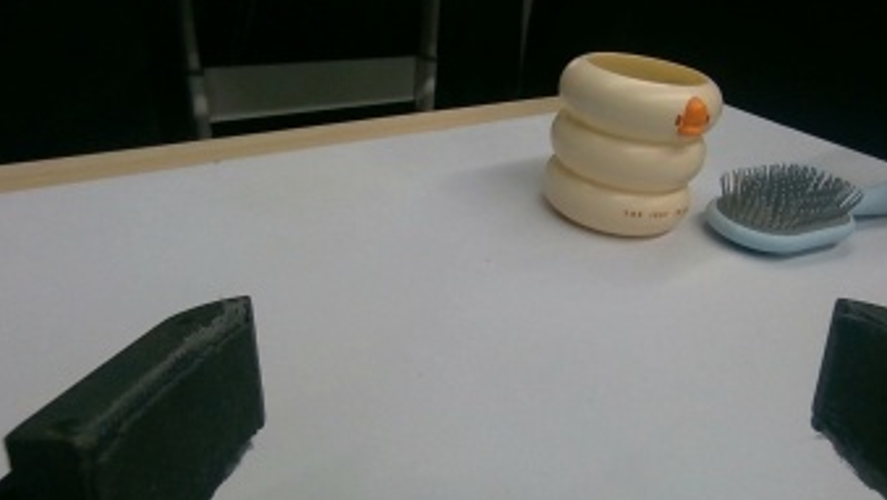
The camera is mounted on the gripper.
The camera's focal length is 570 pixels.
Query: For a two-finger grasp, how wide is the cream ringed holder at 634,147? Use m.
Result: 0.095m.
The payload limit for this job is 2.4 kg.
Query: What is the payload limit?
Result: The payload limit is 2.4 kg.
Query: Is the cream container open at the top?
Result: Yes, the cream container is open at the top.
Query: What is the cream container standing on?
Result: Table
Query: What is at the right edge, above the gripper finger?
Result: A light blue hairbrush
